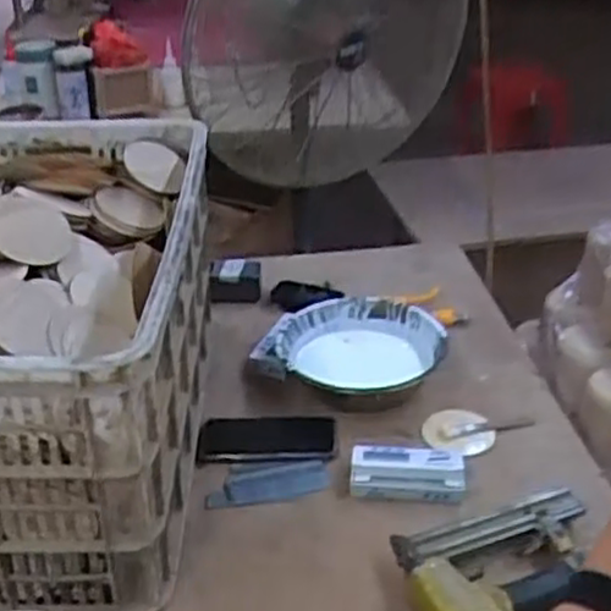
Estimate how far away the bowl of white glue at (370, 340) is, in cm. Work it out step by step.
Edges: (275, 345), (446, 345)
Actual size ≈ 23.0 cm
Size in the image = 446 - 275 = 171 px
Focal length ≈ 870 px
Depth = focal length * actual size / size in the image = 870 * 23.0 / 171 = 117.0 cm
